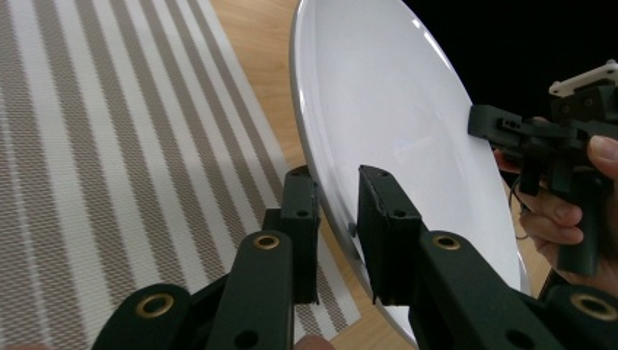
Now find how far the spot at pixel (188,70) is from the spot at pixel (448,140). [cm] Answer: I'd say 19.9 centimetres.
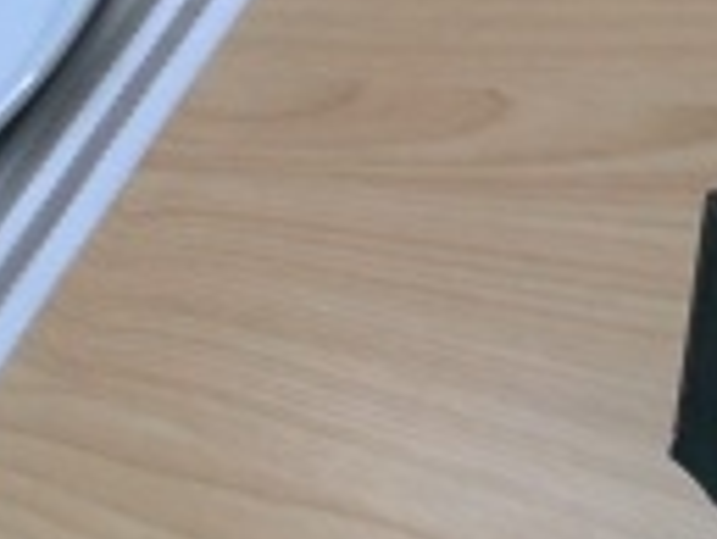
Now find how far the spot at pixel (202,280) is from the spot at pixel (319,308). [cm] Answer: I'd say 3.5 centimetres.
